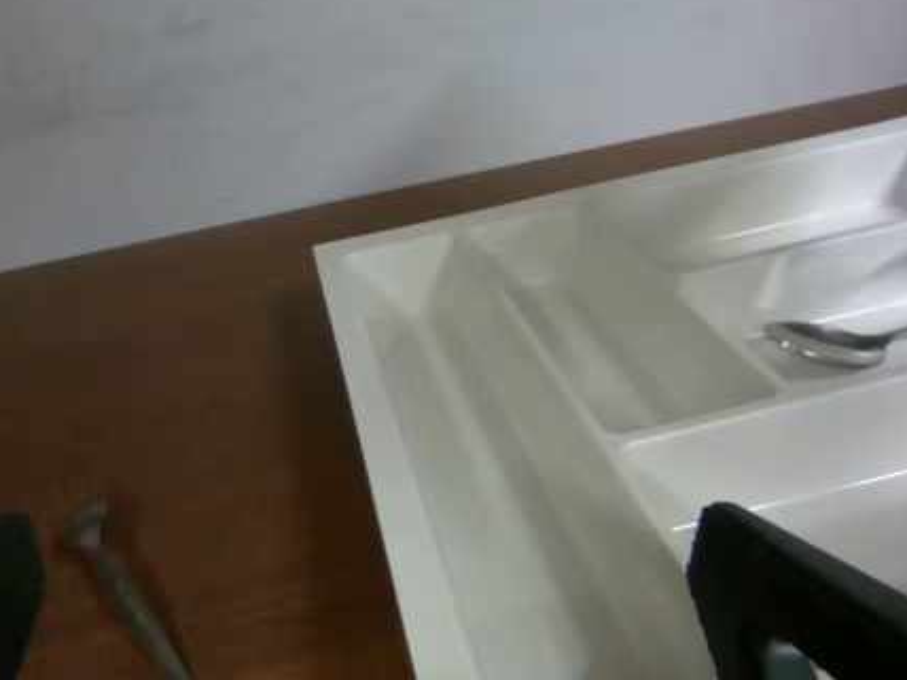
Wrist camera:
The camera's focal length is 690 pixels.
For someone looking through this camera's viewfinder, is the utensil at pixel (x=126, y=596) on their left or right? left
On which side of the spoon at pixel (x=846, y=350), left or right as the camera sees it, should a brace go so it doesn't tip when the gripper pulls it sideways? left
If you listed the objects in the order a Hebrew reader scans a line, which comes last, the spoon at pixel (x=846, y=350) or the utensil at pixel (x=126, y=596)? the utensil
